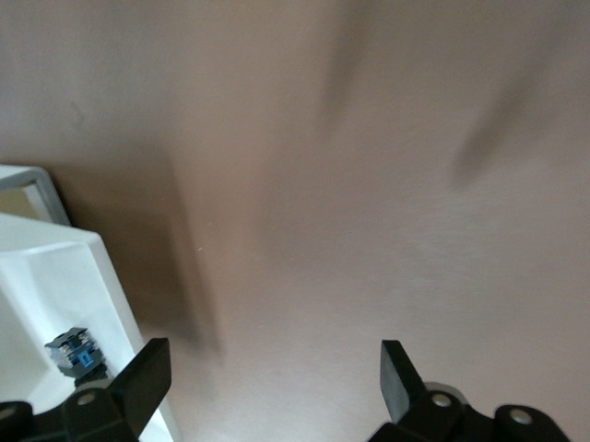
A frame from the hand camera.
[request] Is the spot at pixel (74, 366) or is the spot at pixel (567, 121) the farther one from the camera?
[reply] spot at pixel (74, 366)
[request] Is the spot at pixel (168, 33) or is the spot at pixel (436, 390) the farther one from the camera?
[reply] spot at pixel (168, 33)
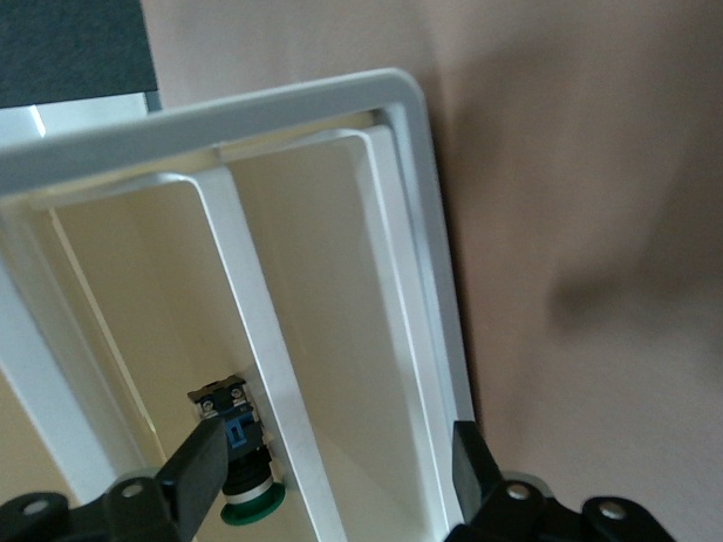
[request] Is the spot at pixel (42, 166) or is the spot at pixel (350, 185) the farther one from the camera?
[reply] spot at pixel (350, 185)
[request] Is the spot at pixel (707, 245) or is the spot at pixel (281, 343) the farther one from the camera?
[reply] spot at pixel (281, 343)
